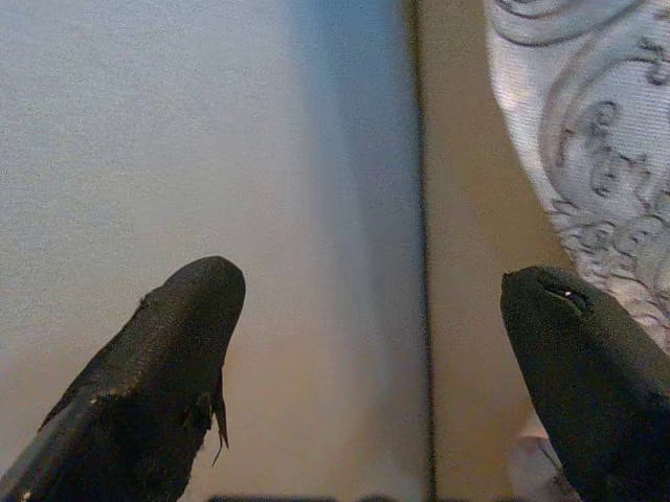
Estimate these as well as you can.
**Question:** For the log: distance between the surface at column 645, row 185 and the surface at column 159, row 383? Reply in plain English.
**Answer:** As the crow flies, the surface at column 645, row 185 to the surface at column 159, row 383 is 24.8 centimetres.

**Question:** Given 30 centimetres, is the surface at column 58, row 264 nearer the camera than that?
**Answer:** Yep.

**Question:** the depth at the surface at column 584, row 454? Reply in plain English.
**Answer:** In camera coordinates, the surface at column 584, row 454 has a depth of 7.2 centimetres.

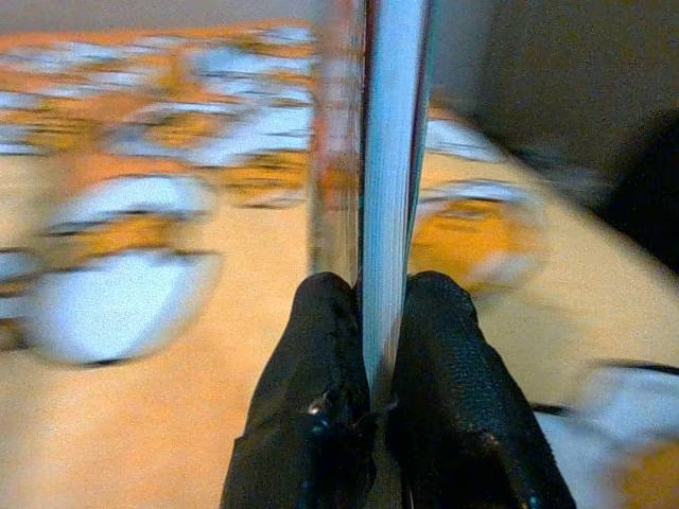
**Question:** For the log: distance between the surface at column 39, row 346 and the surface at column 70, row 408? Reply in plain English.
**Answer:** As the crow flies, the surface at column 39, row 346 to the surface at column 70, row 408 is 5.9 centimetres.

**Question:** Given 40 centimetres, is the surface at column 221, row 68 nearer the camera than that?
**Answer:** Nope.

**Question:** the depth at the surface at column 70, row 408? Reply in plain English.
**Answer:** In camera coordinates, the surface at column 70, row 408 has a depth of 24.9 centimetres.

